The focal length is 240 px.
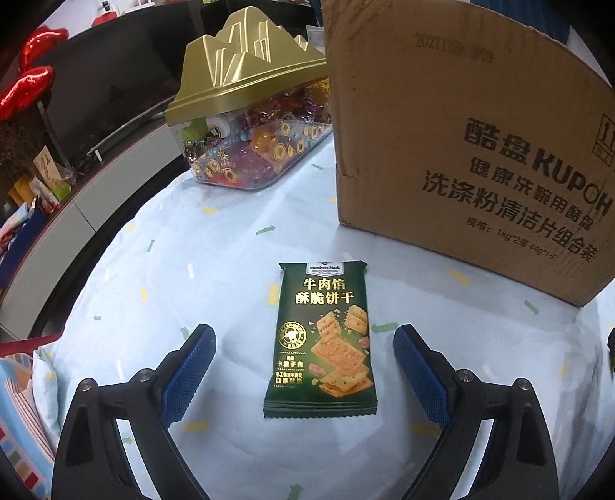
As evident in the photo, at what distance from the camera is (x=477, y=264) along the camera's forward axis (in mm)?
127

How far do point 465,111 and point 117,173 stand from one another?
1.115 meters

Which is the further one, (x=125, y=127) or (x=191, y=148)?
(x=125, y=127)

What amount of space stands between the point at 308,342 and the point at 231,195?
0.163 meters

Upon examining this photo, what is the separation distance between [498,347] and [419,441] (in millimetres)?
70

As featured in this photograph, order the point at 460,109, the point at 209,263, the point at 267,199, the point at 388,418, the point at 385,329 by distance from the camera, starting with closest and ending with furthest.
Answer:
the point at 460,109, the point at 388,418, the point at 385,329, the point at 209,263, the point at 267,199

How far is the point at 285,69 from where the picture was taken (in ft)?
0.547

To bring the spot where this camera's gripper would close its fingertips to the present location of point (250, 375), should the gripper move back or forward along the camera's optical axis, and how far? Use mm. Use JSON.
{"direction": "back", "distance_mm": 20}

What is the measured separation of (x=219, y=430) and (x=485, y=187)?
0.597 ft

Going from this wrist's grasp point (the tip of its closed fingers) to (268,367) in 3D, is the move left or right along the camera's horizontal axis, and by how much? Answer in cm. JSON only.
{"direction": "left", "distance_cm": 1.9}

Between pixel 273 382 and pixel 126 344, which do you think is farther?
pixel 126 344

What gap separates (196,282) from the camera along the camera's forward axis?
0.155 metres

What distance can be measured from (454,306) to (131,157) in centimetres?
114.6

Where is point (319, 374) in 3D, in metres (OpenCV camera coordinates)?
(0.007, 0.052, 0.100)

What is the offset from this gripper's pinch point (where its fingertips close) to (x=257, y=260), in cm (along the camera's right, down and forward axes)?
(-3.2, -3.5, 2.8)

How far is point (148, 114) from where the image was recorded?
899 millimetres

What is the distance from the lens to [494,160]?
0.248 feet

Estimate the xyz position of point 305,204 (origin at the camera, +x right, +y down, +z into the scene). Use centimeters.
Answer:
(0.1, -4.6, 18.9)

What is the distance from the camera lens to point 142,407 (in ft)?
0.161

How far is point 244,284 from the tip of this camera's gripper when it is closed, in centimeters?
4.7

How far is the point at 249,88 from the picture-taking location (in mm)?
141

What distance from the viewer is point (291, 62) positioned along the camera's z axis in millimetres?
176

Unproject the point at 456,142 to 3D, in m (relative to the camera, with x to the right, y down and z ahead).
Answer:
(0.069, -0.054, 0.082)

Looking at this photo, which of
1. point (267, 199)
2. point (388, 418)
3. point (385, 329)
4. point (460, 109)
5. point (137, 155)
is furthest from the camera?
point (137, 155)

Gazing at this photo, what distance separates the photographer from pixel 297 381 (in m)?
0.100

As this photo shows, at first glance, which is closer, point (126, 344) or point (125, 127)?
point (126, 344)

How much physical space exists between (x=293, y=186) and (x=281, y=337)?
0.141 meters
